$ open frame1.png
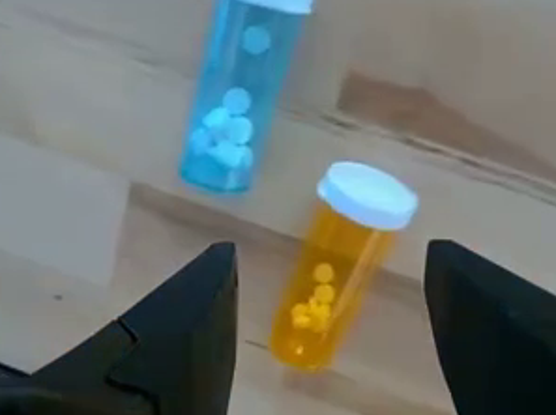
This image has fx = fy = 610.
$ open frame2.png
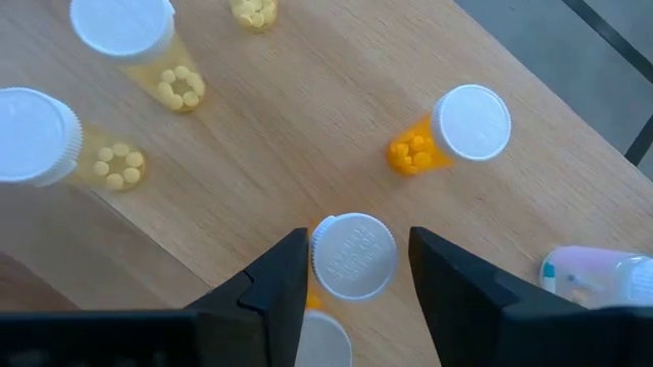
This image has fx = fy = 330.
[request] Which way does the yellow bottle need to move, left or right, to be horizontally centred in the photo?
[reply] left
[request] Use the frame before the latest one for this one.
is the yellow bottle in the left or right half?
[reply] right
